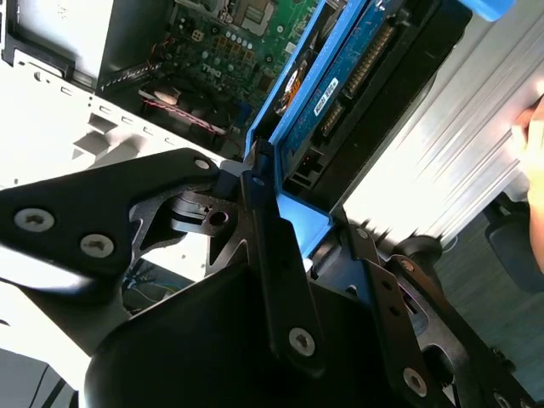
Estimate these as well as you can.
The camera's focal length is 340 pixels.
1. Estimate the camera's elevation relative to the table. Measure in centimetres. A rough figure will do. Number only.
47
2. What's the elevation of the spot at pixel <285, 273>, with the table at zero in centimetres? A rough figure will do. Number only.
41
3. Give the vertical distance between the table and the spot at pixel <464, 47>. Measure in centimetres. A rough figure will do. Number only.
0
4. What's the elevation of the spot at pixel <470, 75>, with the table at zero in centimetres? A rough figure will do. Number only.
0
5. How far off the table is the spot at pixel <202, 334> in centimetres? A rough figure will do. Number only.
43
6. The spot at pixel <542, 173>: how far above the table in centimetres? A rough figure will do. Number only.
3
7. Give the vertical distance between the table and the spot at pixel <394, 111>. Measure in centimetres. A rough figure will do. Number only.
35
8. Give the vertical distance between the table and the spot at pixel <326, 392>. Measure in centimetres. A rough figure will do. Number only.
43
